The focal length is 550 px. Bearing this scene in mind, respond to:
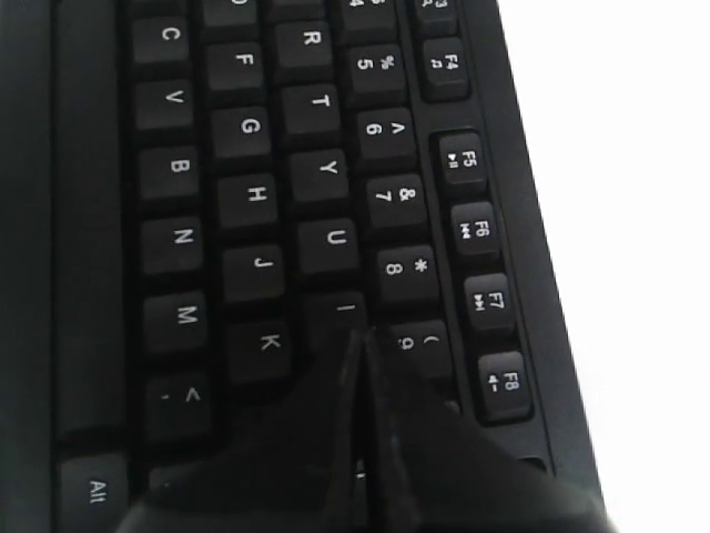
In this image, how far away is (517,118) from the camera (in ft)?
0.491

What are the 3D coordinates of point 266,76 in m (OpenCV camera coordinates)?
(-0.023, -0.045, 0.148)

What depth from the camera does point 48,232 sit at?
13.6 cm

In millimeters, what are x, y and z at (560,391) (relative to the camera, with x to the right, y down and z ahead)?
(50, 36, 134)

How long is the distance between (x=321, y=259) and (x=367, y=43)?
63 millimetres

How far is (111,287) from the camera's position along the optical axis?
0.133 m

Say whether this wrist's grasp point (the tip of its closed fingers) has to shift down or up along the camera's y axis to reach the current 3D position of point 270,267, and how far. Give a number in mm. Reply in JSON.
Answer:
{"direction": "up", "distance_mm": 28}

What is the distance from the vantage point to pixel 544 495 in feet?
0.186

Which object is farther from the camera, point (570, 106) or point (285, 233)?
point (570, 106)

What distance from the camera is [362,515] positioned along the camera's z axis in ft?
0.392

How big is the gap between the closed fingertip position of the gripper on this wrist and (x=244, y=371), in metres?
0.029

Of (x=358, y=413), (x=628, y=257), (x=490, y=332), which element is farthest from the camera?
(x=628, y=257)

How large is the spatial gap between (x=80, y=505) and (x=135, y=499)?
1.2 centimetres

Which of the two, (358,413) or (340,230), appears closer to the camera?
(358,413)

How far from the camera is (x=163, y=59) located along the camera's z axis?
14.6 cm

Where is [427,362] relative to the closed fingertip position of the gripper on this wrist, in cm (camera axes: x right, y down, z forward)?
(1.6, -0.5, 1.2)

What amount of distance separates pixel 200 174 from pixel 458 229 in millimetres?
67

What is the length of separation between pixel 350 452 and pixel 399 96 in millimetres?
103

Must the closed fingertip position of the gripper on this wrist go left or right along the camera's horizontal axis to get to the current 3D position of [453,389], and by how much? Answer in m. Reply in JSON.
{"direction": "right", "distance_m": 0.022}

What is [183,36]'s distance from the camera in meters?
0.148

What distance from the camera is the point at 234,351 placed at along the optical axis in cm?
13.0

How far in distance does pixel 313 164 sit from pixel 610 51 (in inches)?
4.16

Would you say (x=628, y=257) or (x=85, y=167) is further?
(x=628, y=257)

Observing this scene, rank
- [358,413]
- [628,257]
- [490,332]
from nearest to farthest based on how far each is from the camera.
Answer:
[358,413], [490,332], [628,257]

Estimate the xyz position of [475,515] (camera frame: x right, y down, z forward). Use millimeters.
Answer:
(11, 25, 51)

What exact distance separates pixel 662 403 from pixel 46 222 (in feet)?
0.560

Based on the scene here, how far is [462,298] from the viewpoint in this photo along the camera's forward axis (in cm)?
13.6
